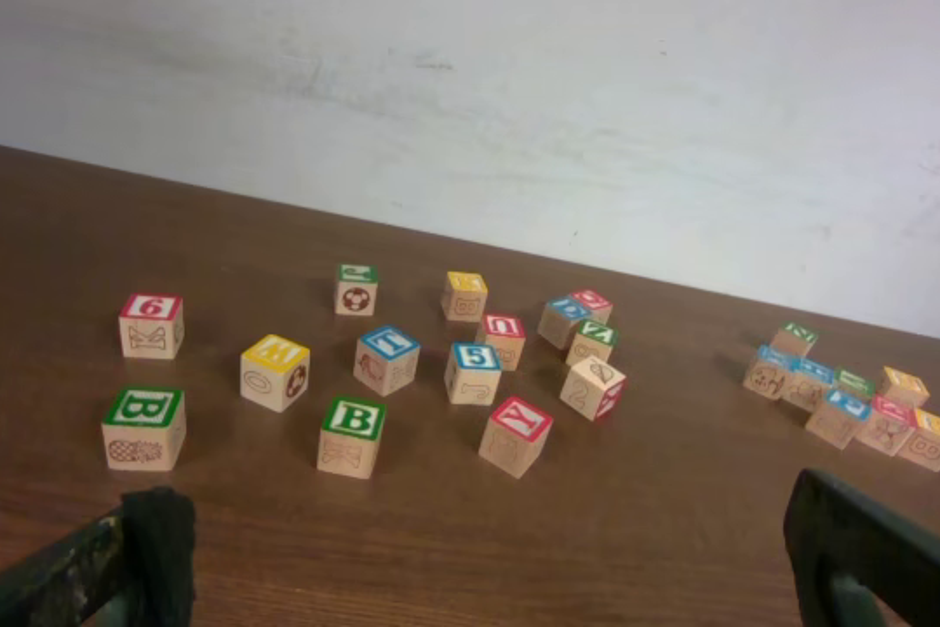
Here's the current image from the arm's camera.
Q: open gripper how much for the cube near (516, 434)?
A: 3.5 centimetres
